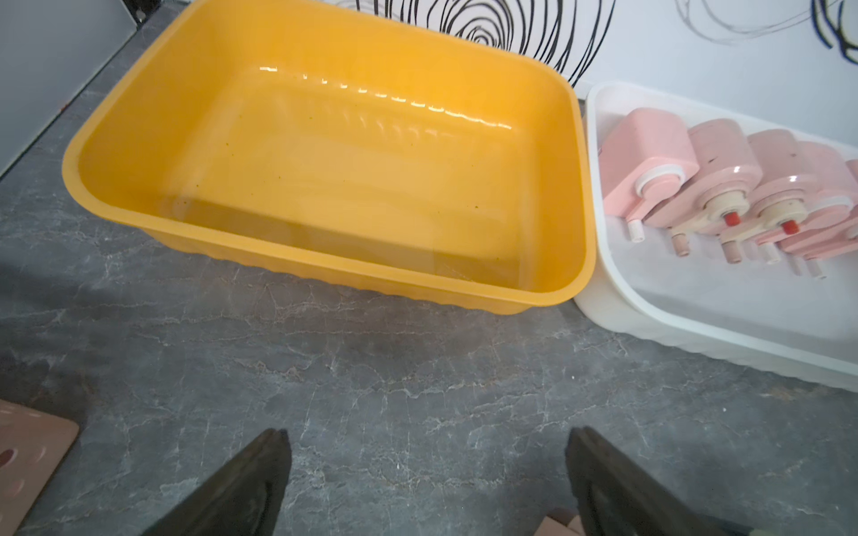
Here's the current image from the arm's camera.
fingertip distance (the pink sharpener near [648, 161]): 0.285 m
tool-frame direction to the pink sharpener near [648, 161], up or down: Up
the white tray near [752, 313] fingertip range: 0.382 m
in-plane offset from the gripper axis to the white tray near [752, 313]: 0.324 m right; 0.082 m down
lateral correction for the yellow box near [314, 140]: Left
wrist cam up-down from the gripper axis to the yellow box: 0.061 m up
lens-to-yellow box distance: 0.302 m
